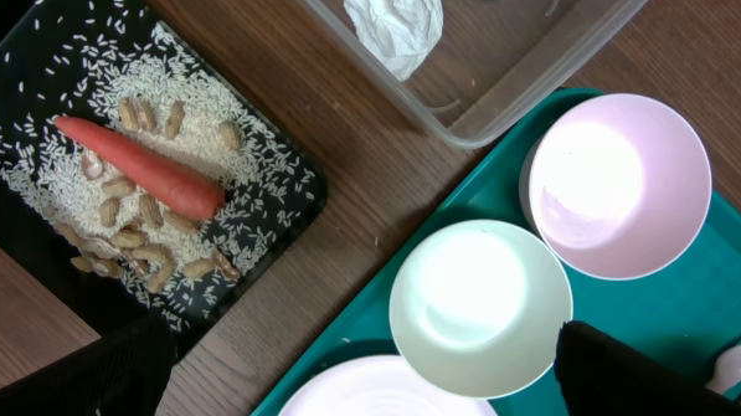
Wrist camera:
**Question:** Can you confirm the white bowl at (x=482, y=291) lies to the right of the end effector?
**Answer:** Yep.

**Question:** The teal tray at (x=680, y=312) — left of the gripper or not?
**Answer:** Nope.

**Question:** For alignment with the pink plate at (x=371, y=386), how should the TCP move sideways and vertically in the tool frame? I need it in cm.
**Answer:** right 0.5 / down 19.5

**Question:** How far does the hand need to go straight ahead to be even with the teal tray? I need it in cm.
**Answer:** 16.6

